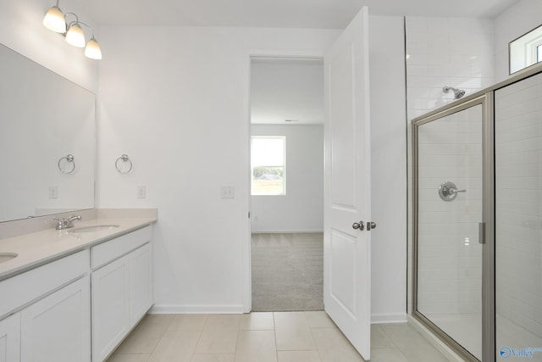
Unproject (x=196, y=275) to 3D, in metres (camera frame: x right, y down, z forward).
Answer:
(-0.69, 0.87, 2.59)

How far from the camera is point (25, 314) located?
118cm

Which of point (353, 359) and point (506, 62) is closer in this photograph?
point (353, 359)

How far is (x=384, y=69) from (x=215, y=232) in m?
2.11

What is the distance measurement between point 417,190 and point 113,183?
2705mm

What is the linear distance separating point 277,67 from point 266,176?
12.5ft

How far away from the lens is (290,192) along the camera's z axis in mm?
7039

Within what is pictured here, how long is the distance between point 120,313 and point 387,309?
2.14 metres

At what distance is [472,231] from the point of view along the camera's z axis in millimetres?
1879

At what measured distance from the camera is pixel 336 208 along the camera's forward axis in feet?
7.64

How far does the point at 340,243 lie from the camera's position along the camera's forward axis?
2271 millimetres

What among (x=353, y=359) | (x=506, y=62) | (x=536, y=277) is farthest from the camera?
(x=506, y=62)

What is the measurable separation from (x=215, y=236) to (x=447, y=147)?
2060 millimetres

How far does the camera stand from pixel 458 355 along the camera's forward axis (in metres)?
1.88

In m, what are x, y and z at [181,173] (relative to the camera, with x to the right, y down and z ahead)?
(-0.83, -0.07, 2.61)

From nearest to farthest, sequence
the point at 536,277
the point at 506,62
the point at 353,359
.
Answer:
the point at 536,277 < the point at 353,359 < the point at 506,62

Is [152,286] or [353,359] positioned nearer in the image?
[353,359]

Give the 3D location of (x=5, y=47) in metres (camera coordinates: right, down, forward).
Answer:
(-1.57, -0.79, 1.66)

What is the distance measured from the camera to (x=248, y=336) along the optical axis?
2203 mm

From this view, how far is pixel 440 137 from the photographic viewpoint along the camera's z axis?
2.18 m

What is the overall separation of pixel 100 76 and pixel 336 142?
2211 millimetres

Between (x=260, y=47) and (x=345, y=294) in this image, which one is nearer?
(x=345, y=294)

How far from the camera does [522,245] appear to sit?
1.61 meters
